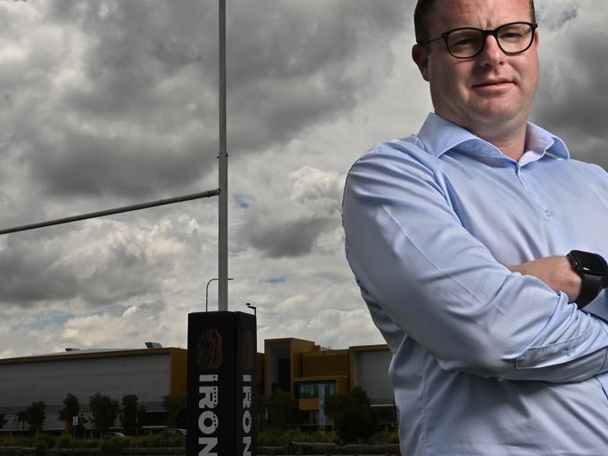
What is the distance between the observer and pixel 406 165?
2.05 meters

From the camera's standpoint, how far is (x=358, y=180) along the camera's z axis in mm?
2084

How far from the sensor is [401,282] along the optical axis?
1863mm

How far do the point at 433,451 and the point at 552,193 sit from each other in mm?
775

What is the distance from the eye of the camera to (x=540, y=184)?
85.9 inches

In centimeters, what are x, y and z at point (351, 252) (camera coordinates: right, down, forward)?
(12, 6, 203)

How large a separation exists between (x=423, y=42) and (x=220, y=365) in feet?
19.4

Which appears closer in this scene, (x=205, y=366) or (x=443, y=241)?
(x=443, y=241)

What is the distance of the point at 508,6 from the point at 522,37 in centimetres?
9

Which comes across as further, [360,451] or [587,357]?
[360,451]

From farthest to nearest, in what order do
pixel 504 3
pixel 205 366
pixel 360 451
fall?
pixel 360 451, pixel 205 366, pixel 504 3

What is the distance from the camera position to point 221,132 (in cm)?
892

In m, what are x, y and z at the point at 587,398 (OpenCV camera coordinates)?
(0.62, 0.38, 1.84)

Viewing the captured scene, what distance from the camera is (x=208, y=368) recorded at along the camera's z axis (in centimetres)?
781

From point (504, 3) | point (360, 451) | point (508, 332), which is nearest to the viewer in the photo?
point (508, 332)

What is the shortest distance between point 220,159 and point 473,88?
686 cm

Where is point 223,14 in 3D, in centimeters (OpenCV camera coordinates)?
(-92, -243, 960)

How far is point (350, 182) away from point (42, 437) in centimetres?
5817

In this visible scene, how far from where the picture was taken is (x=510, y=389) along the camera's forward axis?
1826 mm

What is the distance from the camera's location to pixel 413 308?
1.84m

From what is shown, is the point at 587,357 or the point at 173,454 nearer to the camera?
the point at 587,357

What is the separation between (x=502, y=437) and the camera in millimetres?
1778

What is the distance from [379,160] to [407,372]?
53 centimetres
